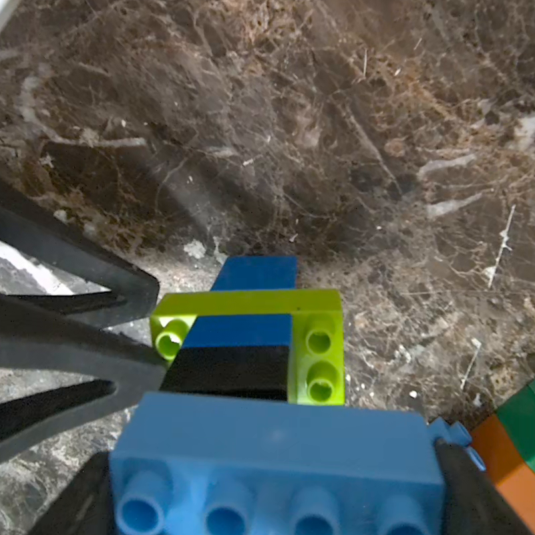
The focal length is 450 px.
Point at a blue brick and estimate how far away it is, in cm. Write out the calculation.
Position in the image: (280, 504)
Opposite edges: (115, 497), (439, 525)
Span in the image = sqrt((439 - 115)^2 + (525 - 497)^2) = 325 px
Physical span: about 6.0 cm
Distance from the camera = focal length * physical span / span in the image = 450 * 6.0 / 325 = 8.3 cm
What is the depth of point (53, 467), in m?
0.23
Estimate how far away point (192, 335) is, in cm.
13.3
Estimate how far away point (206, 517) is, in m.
0.08
